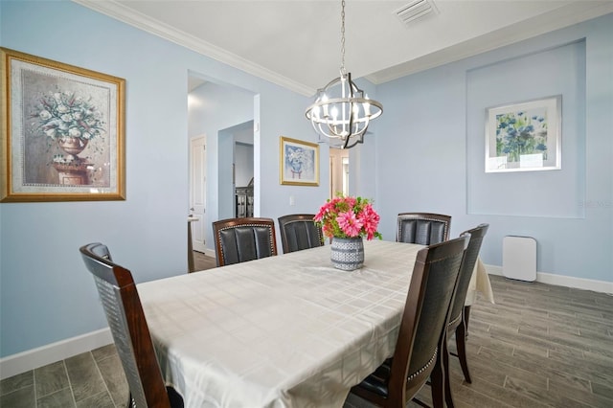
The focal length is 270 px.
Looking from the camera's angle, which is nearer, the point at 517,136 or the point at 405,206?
the point at 517,136

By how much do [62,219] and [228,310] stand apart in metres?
1.80

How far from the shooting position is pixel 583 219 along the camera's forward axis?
3277 millimetres

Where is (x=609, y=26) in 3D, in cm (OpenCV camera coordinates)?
(356, -209, 311)

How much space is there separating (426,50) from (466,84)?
1885mm

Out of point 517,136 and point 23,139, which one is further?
point 517,136

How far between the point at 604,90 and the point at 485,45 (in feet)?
5.00

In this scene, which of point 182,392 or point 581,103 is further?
point 581,103

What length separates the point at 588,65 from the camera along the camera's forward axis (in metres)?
3.21

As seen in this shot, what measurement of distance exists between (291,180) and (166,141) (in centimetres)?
164

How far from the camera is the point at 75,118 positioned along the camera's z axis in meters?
1.97

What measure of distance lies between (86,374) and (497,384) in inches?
103

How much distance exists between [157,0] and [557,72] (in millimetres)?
4696

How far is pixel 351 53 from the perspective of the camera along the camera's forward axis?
2.85 meters

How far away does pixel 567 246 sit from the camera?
3381mm

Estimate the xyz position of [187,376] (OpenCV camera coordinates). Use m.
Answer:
(-0.30, 0.43, 0.66)

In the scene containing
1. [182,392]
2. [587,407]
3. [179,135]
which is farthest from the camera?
[179,135]

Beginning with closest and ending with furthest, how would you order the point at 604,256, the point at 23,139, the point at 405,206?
1. the point at 23,139
2. the point at 604,256
3. the point at 405,206

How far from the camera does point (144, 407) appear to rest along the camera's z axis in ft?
2.38

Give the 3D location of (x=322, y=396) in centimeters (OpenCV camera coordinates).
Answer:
(4, 49, 67)

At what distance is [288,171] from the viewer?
3.61 m

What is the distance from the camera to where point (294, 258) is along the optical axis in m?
1.82

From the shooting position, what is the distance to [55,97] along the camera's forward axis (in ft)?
6.20
